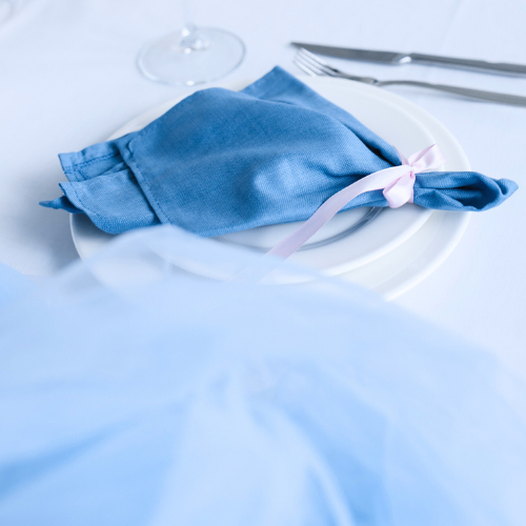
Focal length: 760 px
Question: Would the wine glass base located at [191, 57] be more than 60 inches from the camera in this shot?
Answer: no

Question: Hey, which is nearer the camera, the blue linen napkin located at [246, 164] or the fork tine located at [315, 64]?
Answer: the blue linen napkin

Question: Quick one: depth of the point at [253, 331]? In inches, please.
Answer: 12.8 inches

Question: Which sits in front relative to the camera, the point at [167, 272] or the point at [310, 238]?
Answer: the point at [167, 272]

Question: What is the distance between the pink satin ribbon located at [372, 182] and the fork tine located at [315, 64], measured point to point? In inches, please.
Answer: 8.1 inches

Question: Can you tell if the pink satin ribbon located at [372, 182] is more than 30 inches away from the camera?
Answer: no

Question: Estimate the camera's range to the white dinner plate located at [375, 235]. In inches, please.
Answer: 17.4 inches

